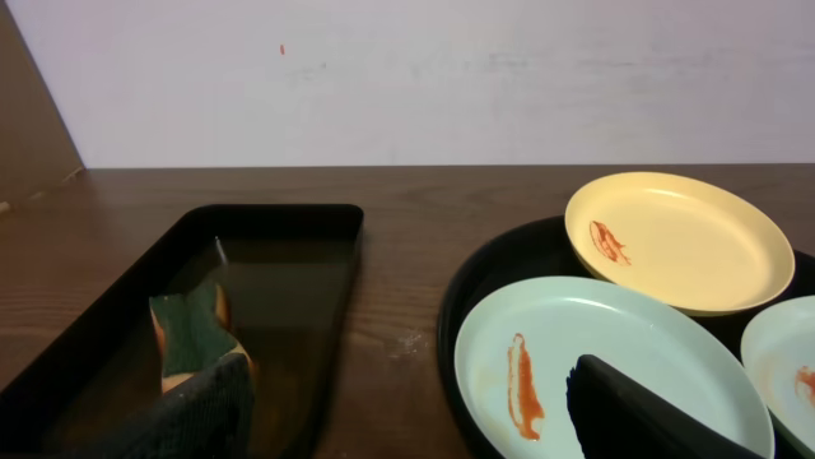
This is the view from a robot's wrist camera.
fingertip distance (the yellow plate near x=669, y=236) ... 38.8 centimeters.
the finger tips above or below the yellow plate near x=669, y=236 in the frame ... Below.
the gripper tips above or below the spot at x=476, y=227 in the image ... Below.
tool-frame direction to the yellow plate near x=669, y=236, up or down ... Down.
